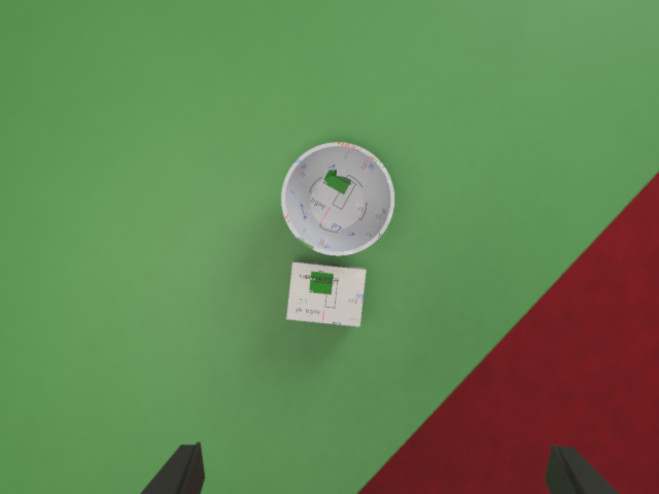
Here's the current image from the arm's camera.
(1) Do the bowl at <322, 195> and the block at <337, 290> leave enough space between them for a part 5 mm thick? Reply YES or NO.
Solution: YES
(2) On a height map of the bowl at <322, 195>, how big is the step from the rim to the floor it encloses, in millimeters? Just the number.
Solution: 45
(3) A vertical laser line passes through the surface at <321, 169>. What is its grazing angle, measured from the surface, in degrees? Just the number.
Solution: 35
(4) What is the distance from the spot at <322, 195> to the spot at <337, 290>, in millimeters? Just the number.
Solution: 97
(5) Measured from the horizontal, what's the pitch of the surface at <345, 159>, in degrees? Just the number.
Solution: 63
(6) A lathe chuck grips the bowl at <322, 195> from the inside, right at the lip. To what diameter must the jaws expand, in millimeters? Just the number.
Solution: 94
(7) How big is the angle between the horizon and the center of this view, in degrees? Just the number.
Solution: 89
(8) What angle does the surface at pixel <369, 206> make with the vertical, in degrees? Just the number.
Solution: 39
